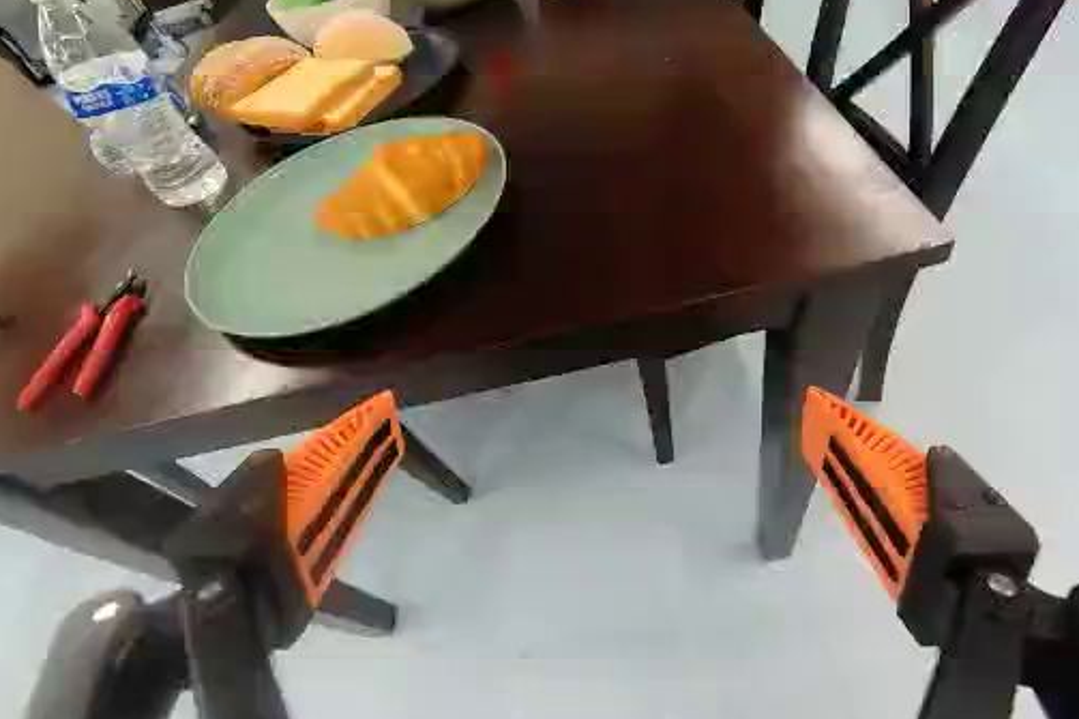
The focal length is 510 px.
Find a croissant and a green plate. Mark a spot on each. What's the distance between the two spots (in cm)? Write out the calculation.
Croissant: pixel (408, 185), depth: about 36.5 cm
Green plate: pixel (249, 262), depth: about 38.0 cm
Gap in the image plane: about 13.6 cm
Depth gap = 38.0 - 36.5 = 1.5 cm
Straight-line distance = sqrt(gap in the image plane^2 + depth gap^2) = sqrt(13.6^2 + 1.5^2) = 13.7 cm
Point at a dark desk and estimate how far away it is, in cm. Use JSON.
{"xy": [666, 129], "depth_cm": 41.6}
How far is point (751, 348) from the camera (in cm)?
106.6
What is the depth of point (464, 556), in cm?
87.3
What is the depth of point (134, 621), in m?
0.102
